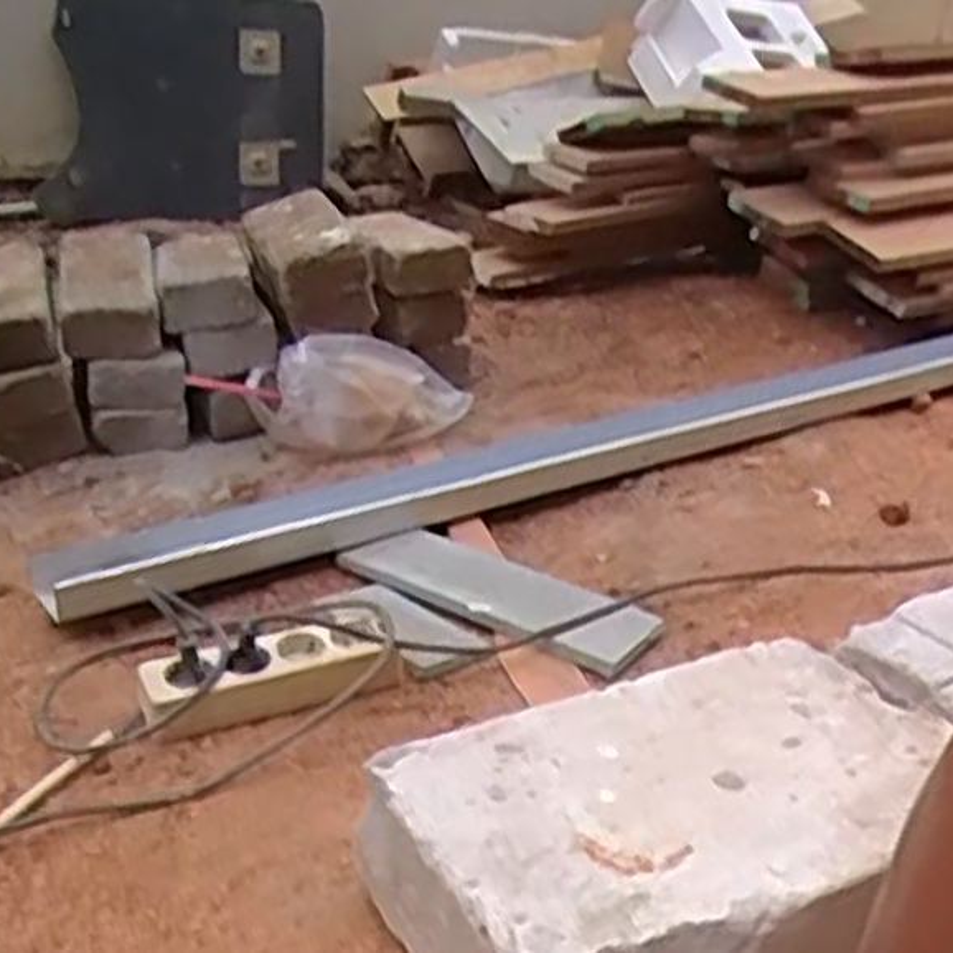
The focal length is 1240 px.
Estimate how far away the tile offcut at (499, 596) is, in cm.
110.6
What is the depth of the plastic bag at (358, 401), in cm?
135.7
